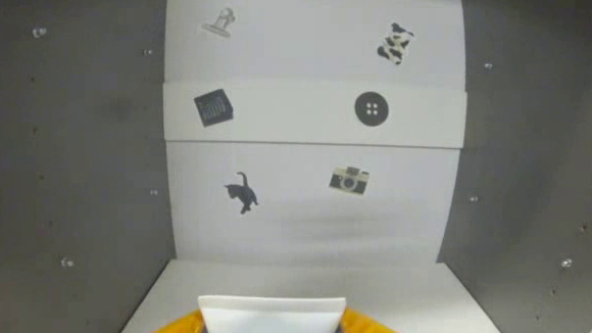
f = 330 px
**Question:** Depth reading at the back wall located at (315, 215)?
**Answer:** Roughly 37.9 centimetres.

**Question:** What is the distance between the camera and the cabinet floor located at (429, 306)?
**Answer:** Roughly 27.7 centimetres.

**Question:** What depth does the camera see the spot at (268, 208) at?
**Answer:** Roughly 37.6 centimetres.

**Question:** I need to know: is the spot at (120, 102) nearer the camera than the spot at (246, 235) is? (yes/no)
**Answer:** Yes.

**Question:** Range to the spot at (238, 278)?
**Answer:** Roughly 32.9 centimetres.

**Question:** what depth is the spot at (315, 255) at
**Answer:** Roughly 38.6 centimetres.

**Question:** Along the viewing direction, how far away is the spot at (295, 126)?
**Answer:** Roughly 36.0 centimetres.

**Question:** Guess how far the spot at (215, 230) is from the lens.
**Answer:** Roughly 37.8 centimetres.

